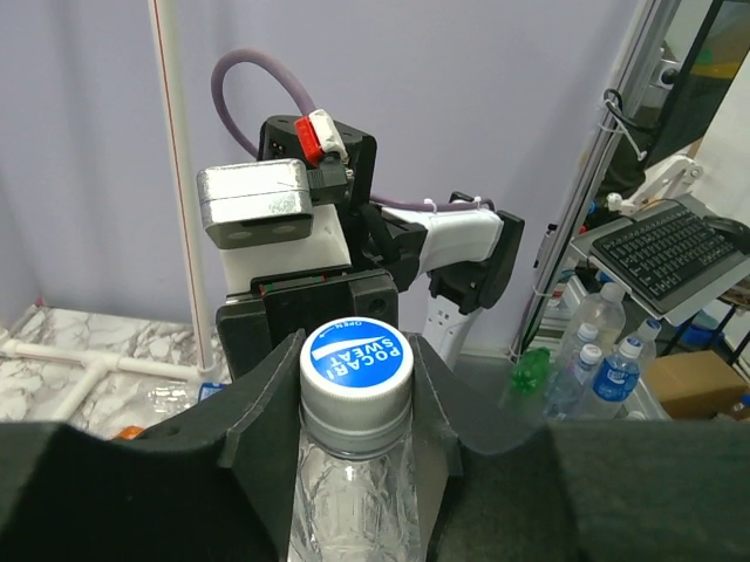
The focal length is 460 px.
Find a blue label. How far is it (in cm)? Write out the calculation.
Location: (358, 354)
Edge pixels: (311, 353), (402, 353)
Apparent span = 402 - 311 = 91 px
True span ≈ 2.4 cm
Depth = focal length × true span / apparent span = 460 × 2.4 / 91 = 12.1 cm
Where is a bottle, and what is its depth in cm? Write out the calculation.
Location: (613, 381)
Edge pixels: (595, 371), (629, 394)
Apparent span = √((629 - 595)² + (394 - 371)²) = 41 px
True span ≈ 6.8 cm
Depth = focal length × true span / apparent span = 460 × 6.8 / 41 = 76.3 cm
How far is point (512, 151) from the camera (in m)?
0.782
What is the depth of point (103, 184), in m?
0.835
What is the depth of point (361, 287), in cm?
20.7
